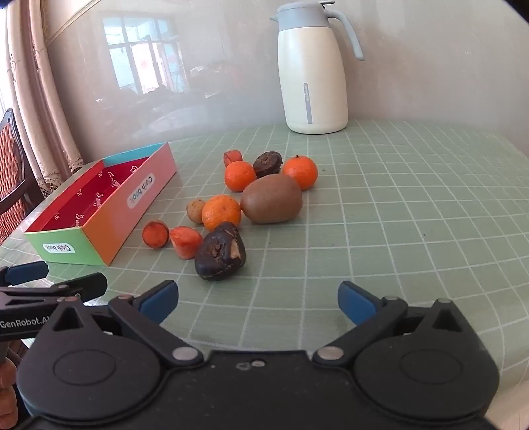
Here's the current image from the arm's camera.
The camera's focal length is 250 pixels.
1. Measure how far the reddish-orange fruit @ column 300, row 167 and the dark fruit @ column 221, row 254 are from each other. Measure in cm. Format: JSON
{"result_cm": 13.8}
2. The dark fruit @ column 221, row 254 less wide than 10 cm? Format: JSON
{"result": true}
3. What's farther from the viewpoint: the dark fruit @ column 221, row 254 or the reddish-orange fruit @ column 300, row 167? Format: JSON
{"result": "reddish-orange fruit"}
